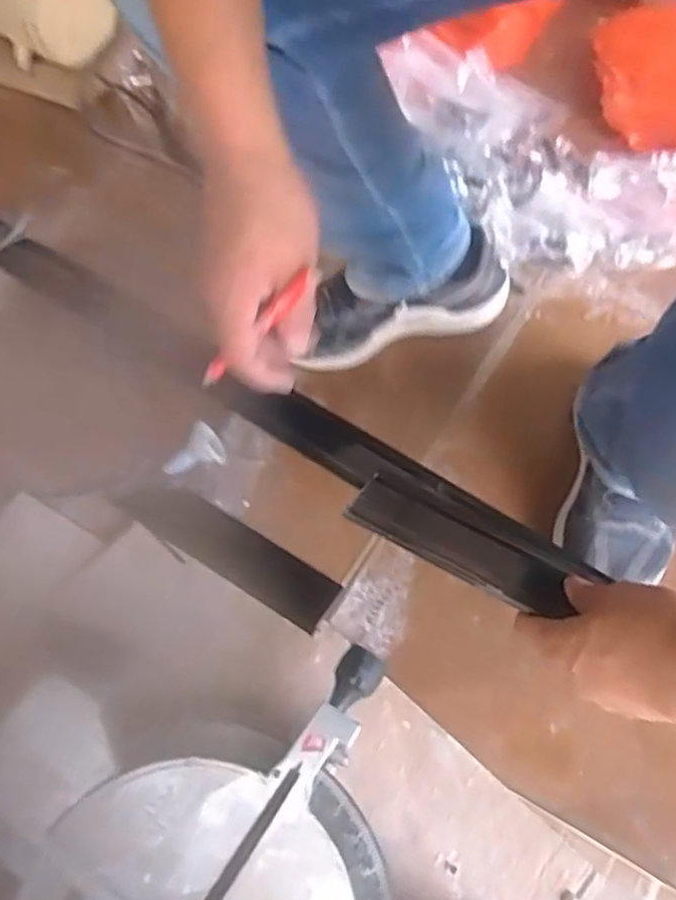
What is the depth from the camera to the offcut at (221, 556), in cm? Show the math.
Edge pixels: (134, 489), (327, 611)
Real size across the view ≈ 24.1 cm
Size in the image = √((327 − 134)² + (611 − 489)²) = 228 px
Focal length ≈ 700 px
Distance = focal length × real size / size in the image = 700 × 24.1 / 228 = 74.0 cm
